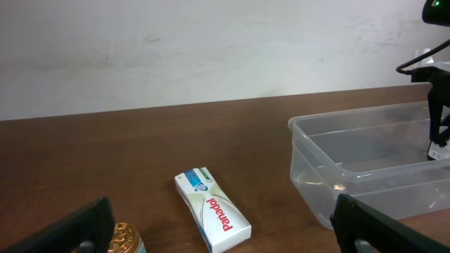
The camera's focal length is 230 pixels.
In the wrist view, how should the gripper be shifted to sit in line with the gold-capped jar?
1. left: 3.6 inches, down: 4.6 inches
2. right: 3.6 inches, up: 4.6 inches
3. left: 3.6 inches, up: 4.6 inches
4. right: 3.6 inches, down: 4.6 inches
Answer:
1
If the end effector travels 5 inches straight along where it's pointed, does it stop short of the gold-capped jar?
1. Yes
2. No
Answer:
2
